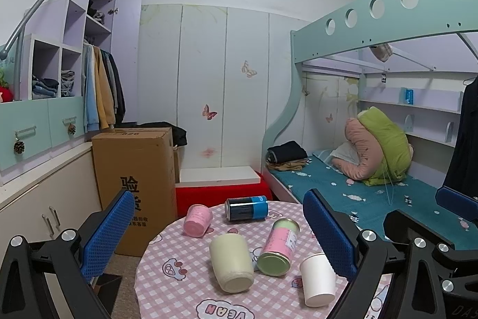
For the pink cup, the width is 61 mm.
A straight line from the cardboard box seen at (134, 159) to the pink cup seen at (200, 216) would be 705 mm long.
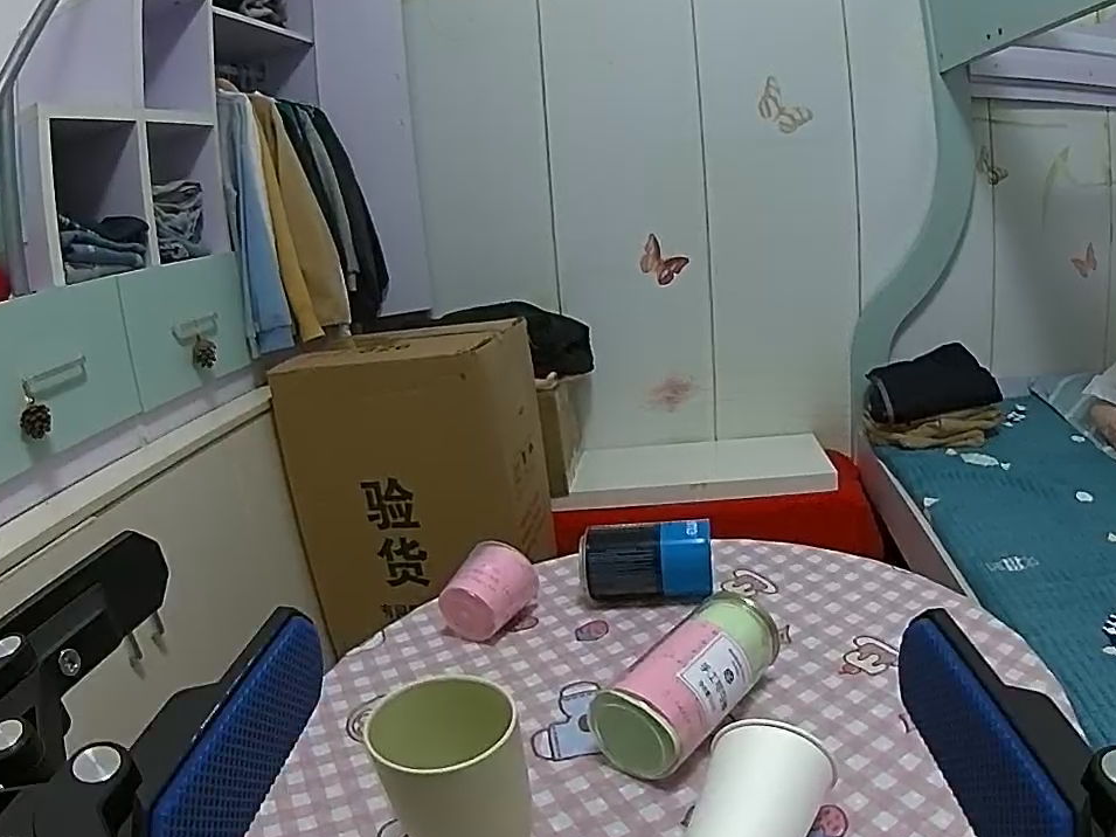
A straight line from the white paper cup seen at (771, 774) to the pink cup seen at (492, 583) would be 310 mm long.
